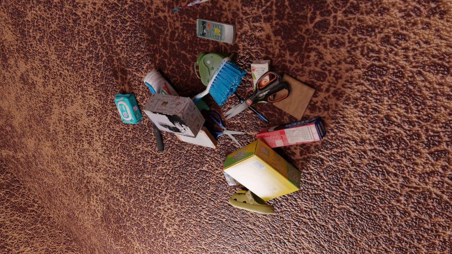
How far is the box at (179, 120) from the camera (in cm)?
114.8
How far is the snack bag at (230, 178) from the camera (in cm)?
123.9
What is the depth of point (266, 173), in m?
1.026
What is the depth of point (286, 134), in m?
0.962
